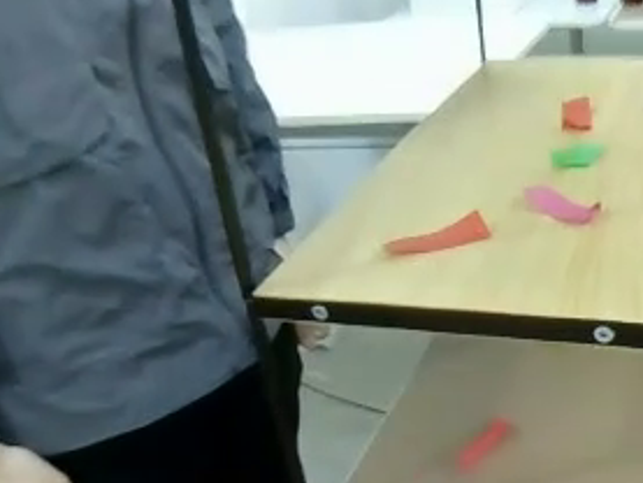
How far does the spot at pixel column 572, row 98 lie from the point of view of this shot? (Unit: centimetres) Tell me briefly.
Approximately 54.9 cm.
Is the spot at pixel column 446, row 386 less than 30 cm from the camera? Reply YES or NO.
NO.
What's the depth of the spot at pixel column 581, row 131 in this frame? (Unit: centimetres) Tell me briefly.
The camera is 50.3 cm from the spot at pixel column 581, row 131.
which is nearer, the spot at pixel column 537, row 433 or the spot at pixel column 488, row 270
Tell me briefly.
Should be the spot at pixel column 488, row 270.
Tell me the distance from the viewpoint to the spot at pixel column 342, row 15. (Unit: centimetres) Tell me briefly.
Maybe 232.9 cm.
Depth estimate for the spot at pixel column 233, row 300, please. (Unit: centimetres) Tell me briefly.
Estimated at 69.3 cm.
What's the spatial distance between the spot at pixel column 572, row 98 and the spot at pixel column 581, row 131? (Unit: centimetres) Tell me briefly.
They're about 5.5 cm apart.
